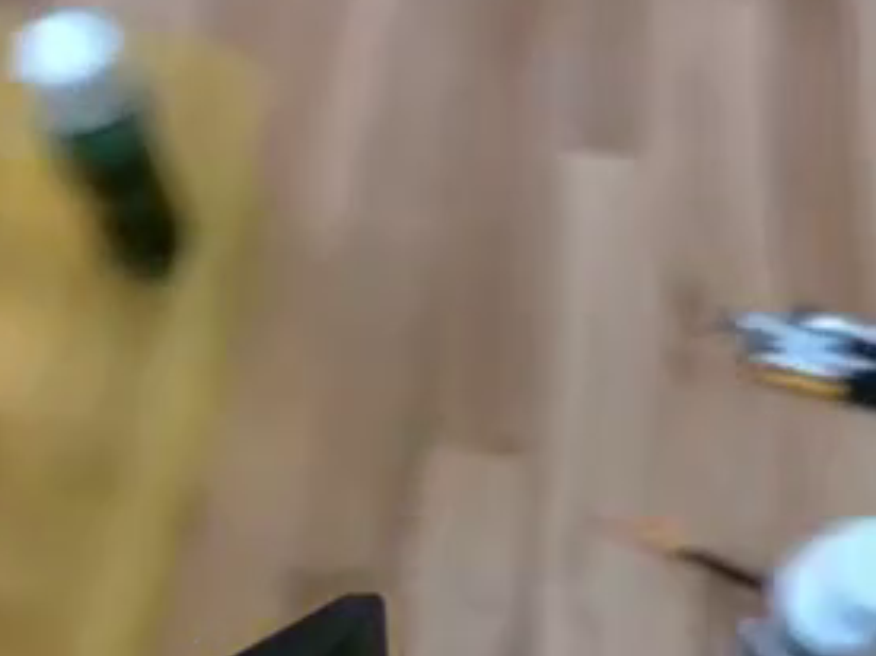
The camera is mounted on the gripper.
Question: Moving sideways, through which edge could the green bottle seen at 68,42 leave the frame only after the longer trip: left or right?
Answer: right

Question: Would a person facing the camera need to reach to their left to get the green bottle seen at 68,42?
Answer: no

